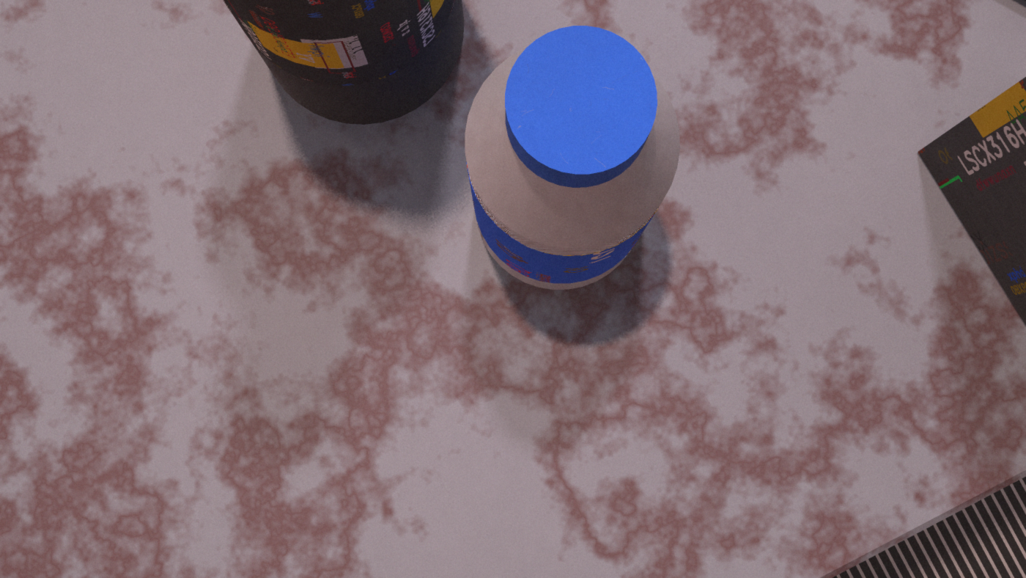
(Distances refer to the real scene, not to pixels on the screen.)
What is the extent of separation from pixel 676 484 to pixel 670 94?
11.3 centimetres

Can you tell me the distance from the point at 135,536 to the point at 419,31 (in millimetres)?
162

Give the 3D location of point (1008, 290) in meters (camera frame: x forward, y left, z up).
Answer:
(0.344, -0.141, -0.001)

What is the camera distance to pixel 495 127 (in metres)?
0.257

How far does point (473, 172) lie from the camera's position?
26.9cm

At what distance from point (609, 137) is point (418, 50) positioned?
9.0 cm

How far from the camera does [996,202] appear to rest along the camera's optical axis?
1.058ft

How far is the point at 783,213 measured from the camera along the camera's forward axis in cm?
34.9

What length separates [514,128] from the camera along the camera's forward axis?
236 millimetres

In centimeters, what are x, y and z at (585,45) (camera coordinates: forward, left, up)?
(23.8, -1.4, 4.8)

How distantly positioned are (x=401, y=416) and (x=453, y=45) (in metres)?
0.106

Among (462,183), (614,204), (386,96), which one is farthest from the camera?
(462,183)

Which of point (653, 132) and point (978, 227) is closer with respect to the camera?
point (653, 132)

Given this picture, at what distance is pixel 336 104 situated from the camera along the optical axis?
33.2cm

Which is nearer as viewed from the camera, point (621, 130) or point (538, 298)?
point (621, 130)

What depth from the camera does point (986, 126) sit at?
1.004 feet

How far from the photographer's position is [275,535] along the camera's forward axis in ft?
1.111
